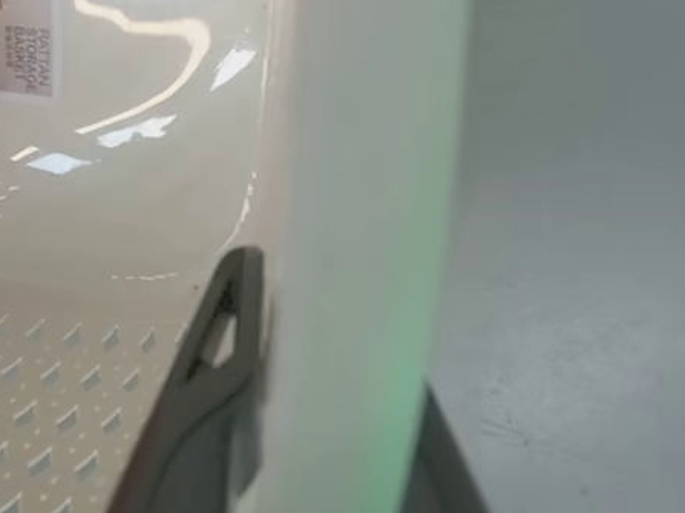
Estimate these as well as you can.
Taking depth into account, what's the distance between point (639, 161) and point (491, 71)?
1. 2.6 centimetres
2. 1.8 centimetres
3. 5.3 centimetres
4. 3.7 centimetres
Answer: 3
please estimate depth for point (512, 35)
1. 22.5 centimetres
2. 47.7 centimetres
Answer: 1
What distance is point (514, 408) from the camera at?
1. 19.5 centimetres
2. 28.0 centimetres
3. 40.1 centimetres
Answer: 2
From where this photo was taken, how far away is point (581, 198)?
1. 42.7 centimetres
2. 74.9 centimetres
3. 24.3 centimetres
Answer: 3
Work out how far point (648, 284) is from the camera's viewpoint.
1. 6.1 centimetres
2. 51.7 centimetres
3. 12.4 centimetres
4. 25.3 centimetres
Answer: 4
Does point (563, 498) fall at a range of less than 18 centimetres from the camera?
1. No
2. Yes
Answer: 1
